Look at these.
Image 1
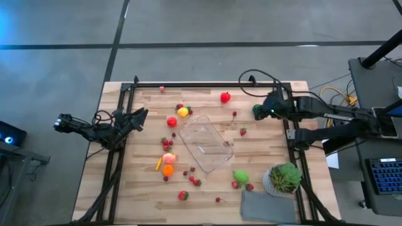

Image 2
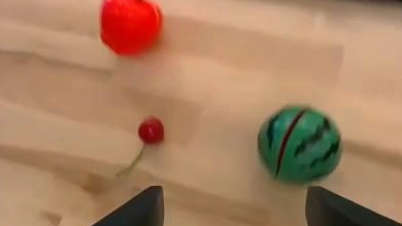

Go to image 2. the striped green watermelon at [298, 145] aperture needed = 61 millimeters
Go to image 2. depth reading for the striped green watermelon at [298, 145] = 235 millimeters
